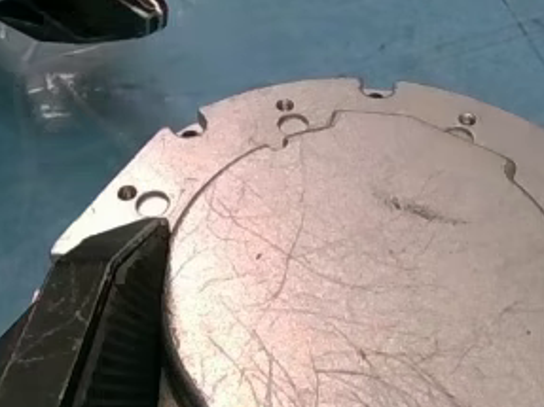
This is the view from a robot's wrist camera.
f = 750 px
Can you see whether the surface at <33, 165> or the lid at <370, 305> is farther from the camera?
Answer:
The more distant is the surface at <33, 165>.
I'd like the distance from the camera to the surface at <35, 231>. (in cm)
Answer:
That's 16.7 cm.
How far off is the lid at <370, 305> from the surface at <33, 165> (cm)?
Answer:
About 11.5 cm, straight-line.
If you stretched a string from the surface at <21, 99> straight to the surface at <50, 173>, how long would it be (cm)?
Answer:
It comes to 2.9 cm.
